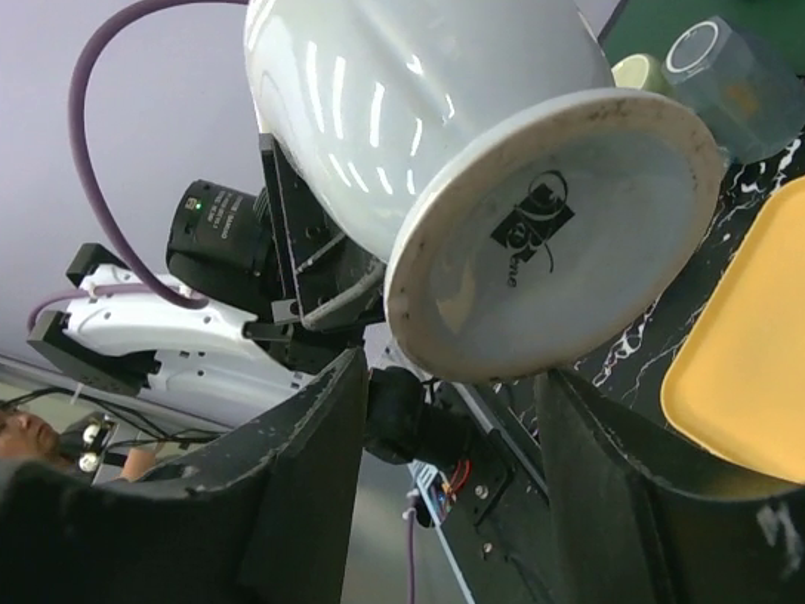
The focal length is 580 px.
<question>Does the left side of the frame lie nearer to the dark printed logo at x=534, y=219 than the right side does?
(a) yes
(b) no</question>
<answer>b</answer>
<question>Measuring x from the photo's centre, increasing to the right, is the yellow tray at x=795, y=379's horizontal error positive or negative?
(a) positive
(b) negative</question>
<answer>a</answer>
<question>Scanning the photo from its right edge to its left, does the centre come after or before the yellow tray at x=795, y=379?
(a) before
(b) after</question>
<answer>b</answer>
